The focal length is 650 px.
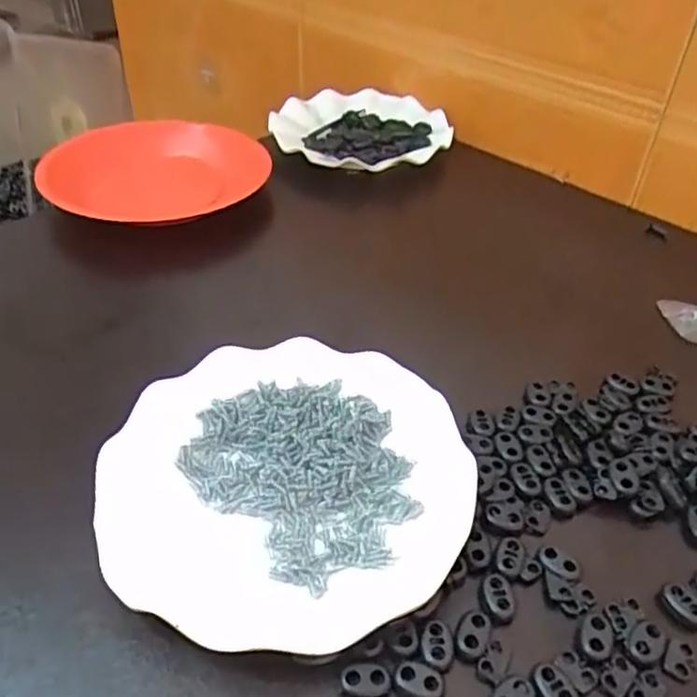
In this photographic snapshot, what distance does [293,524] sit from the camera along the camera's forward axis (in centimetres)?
32.1

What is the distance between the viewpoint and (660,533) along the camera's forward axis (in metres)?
0.334

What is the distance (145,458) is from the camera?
0.329 m

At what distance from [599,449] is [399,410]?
0.373ft

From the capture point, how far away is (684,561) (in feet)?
1.063

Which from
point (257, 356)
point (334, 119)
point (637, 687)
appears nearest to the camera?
point (637, 687)

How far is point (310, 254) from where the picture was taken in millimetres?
574

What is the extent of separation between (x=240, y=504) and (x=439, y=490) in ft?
0.332

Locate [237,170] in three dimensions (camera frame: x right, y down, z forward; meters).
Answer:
(-0.108, -0.174, 0.633)

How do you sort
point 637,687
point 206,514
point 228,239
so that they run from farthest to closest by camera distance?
point 228,239 → point 206,514 → point 637,687

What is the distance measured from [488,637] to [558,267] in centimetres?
45.3

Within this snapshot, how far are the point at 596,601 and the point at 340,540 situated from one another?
0.122m

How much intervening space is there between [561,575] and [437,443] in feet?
0.285

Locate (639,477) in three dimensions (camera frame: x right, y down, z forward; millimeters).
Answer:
(154, 69, 344)

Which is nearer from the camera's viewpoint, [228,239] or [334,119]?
[228,239]

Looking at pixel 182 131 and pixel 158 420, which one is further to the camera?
pixel 182 131

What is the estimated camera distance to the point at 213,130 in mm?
596

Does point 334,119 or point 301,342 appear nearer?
point 301,342

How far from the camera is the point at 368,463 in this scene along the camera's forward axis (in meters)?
0.345

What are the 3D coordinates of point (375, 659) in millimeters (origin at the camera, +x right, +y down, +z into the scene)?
(11, 132, 275)

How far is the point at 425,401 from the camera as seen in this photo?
365mm

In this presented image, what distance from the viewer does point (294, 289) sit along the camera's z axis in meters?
0.587

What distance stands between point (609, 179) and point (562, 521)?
514 mm
